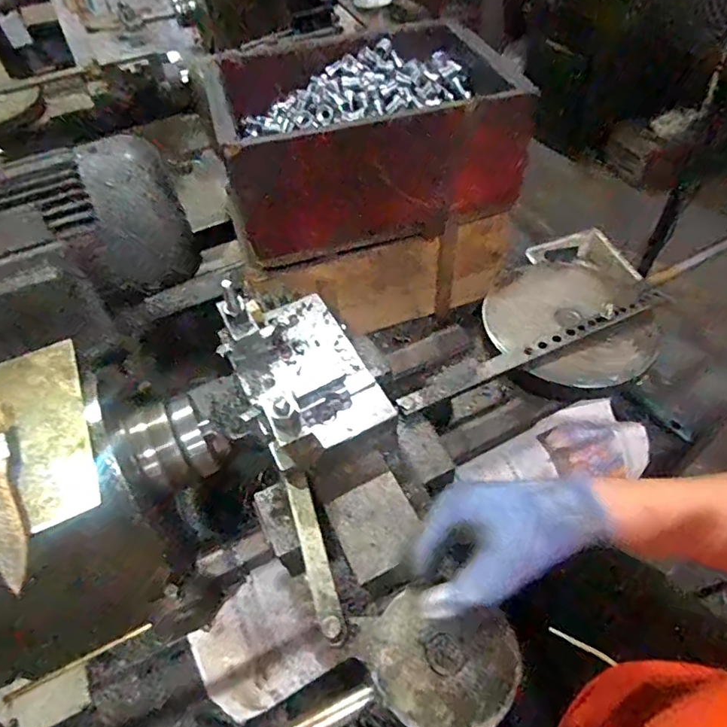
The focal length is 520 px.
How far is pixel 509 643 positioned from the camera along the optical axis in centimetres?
37.0

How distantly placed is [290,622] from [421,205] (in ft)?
1.60

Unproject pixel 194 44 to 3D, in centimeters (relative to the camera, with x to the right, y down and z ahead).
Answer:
(-40.1, -75.8, 123.4)

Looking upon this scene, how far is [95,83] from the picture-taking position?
1.08 metres

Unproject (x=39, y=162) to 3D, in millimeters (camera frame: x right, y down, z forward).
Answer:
(-374, -232, 601)

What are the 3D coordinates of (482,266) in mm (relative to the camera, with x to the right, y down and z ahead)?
(167, -137, 733)

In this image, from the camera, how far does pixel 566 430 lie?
0.61m

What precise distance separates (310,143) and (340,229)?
0.11 m

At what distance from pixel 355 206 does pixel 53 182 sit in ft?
1.12

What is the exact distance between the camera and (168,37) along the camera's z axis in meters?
1.25

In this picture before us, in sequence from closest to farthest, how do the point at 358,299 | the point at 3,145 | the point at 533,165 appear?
the point at 358,299, the point at 533,165, the point at 3,145

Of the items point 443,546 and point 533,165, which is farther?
point 533,165

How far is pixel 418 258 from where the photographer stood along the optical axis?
69.5 centimetres

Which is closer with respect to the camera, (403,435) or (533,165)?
(403,435)

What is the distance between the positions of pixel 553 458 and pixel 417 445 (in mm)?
186

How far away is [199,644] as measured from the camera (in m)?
0.52

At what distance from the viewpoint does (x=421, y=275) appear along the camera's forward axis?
719 mm

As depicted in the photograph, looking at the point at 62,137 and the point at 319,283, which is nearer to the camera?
the point at 319,283

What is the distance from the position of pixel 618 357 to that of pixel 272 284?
40.5 cm

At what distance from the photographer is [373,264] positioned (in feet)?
2.23

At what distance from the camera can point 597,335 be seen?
1.859 ft

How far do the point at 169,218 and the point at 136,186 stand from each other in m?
0.05

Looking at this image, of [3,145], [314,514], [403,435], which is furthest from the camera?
[3,145]
